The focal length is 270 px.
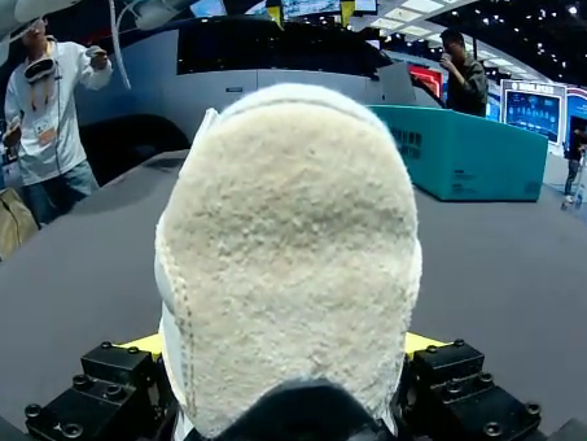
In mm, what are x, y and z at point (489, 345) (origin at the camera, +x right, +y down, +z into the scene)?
(125, 77, 128)

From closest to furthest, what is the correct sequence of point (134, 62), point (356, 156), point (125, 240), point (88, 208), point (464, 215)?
point (356, 156) → point (125, 240) → point (464, 215) → point (88, 208) → point (134, 62)

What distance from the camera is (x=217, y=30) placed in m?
2.076

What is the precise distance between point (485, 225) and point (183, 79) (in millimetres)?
2606

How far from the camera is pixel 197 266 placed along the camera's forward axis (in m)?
0.052

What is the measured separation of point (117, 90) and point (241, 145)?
292.8 cm

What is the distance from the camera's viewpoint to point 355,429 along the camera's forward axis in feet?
0.156

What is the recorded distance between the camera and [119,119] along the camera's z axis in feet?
7.043

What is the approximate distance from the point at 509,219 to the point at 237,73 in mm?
2469

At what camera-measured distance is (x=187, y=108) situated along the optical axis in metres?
2.248

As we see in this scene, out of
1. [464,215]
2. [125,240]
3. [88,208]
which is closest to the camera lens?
[125,240]

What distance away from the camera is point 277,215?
0.052 meters

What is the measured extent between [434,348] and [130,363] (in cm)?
9.9

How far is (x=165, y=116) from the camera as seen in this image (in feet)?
7.324

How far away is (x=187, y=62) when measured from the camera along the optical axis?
6.986 ft

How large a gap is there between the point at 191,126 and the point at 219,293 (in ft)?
8.481

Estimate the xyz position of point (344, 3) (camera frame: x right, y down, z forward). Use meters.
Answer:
(0.073, -0.302, 0.289)

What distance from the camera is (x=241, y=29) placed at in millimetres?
2113

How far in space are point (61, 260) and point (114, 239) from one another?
70 millimetres

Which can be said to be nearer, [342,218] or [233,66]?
[342,218]

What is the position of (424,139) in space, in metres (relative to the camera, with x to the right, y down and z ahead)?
(0.220, -0.137, 0.411)

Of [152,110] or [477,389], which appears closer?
[477,389]

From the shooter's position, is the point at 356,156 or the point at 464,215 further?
the point at 464,215
